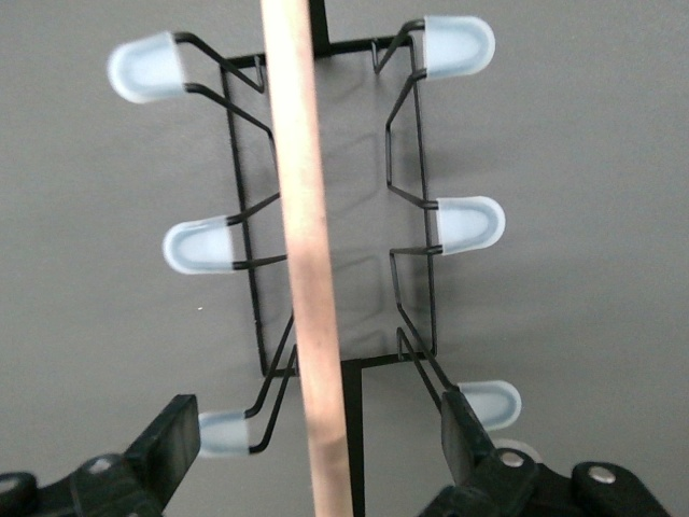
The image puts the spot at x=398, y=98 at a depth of 28.7 centimetres.
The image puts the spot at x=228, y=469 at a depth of 33.3 centimetres.
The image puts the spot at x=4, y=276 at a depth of 30.6 centimetres.
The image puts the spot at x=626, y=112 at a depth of 29.1 centimetres.
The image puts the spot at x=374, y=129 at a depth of 29.2 centimetres.
